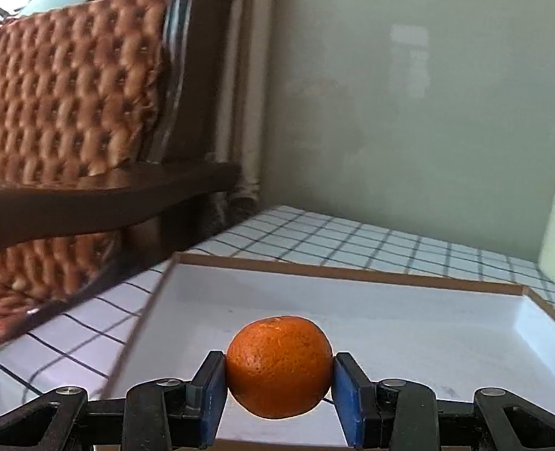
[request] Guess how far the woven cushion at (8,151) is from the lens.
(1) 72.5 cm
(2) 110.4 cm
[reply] (1)
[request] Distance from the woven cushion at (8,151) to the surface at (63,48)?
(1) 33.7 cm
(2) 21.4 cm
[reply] (2)
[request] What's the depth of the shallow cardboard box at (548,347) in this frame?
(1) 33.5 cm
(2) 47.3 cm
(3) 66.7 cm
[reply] (1)
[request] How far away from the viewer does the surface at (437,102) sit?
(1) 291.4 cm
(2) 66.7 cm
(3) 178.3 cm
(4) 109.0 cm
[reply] (2)
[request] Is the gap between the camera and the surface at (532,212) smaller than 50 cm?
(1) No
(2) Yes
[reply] (1)
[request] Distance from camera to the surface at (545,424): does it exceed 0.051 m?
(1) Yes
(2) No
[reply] (1)
